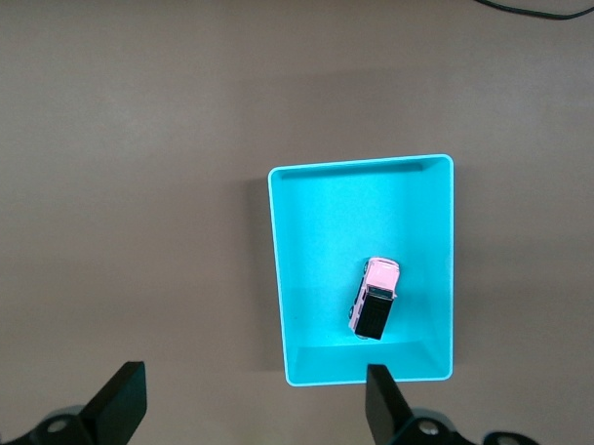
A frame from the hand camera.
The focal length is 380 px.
gripper to the pink jeep toy @ [370, 311]: go left or go right?
=> Right.
Would the pink jeep toy @ [370, 311] remain out ahead of the end effector after it moves 60 centimeters forward?
=> No.
